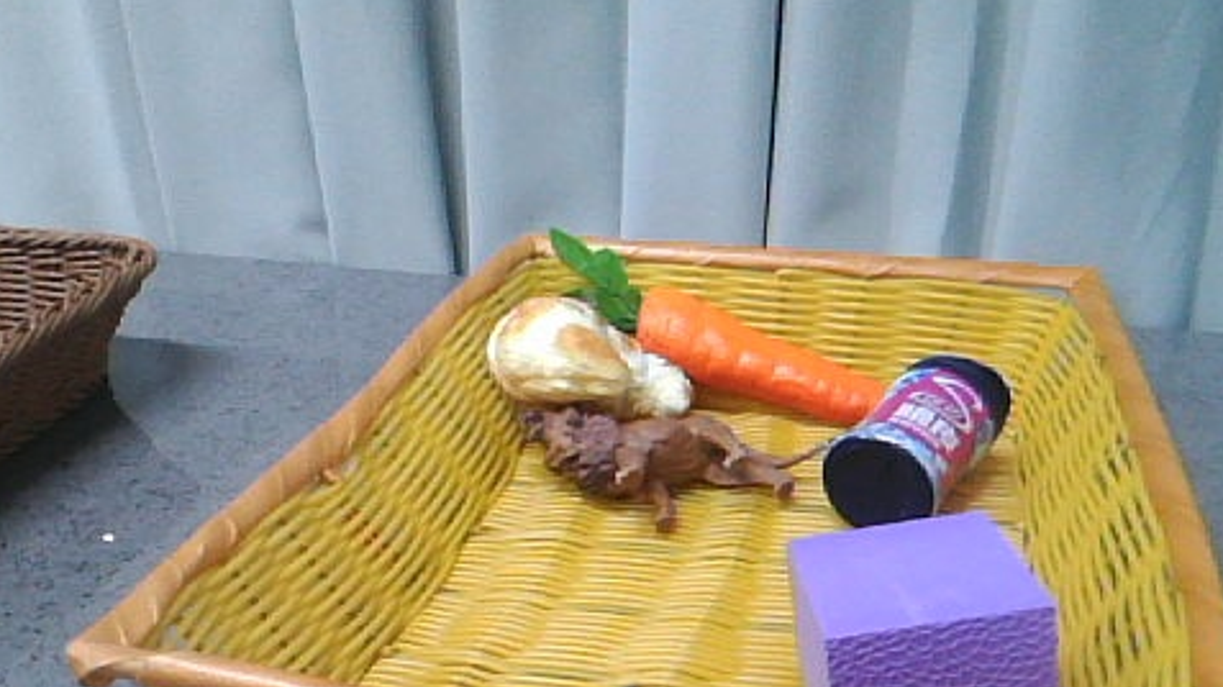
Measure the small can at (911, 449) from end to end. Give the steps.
Actual span ~ 8.8 cm
Edge pixels: (843, 517), (992, 369)
Span in pixels = sqrt((992 - 843)**2 + (517 - 369)**2) = 210 px
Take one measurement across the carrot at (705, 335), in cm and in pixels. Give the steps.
Actual span ~ 3.5 cm
Edge pixels: (688, 372), (719, 307)
Span in pixels = sqrt((719 - 688)**2 + (372 - 307)**2) = 72 px
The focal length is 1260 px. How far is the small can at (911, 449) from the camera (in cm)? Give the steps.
Distance = focal length * actual span / span in pixels = 1260 * 8.8 / 210 = 52.8 cm
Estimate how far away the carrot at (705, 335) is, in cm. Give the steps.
Distance = focal length * actual span / span in pixels = 1260 * 3.5 / 72 = 61.2 cm
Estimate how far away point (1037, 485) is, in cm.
51.3
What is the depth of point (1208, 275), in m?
0.703
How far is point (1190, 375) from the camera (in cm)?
65.6
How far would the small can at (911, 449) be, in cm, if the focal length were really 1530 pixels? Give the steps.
Distance = focal length * actual span / span in pixels = 1530 * 8.8 / 210 = 64.1 cm
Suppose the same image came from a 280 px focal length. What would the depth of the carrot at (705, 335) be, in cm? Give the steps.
Distance = focal length * actual span / span in pixels = 280 * 3.5 / 72 = 13.6 cm
